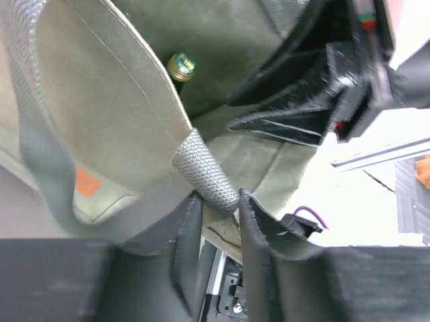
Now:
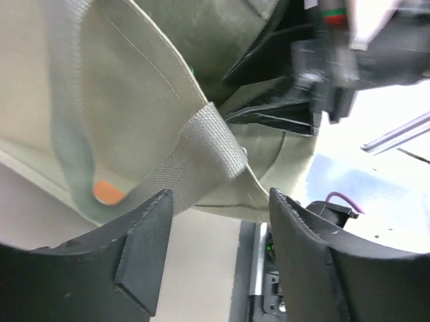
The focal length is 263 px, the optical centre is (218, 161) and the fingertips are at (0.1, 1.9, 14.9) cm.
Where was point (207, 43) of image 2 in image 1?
[216, 43]
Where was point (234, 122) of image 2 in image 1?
[236, 129]
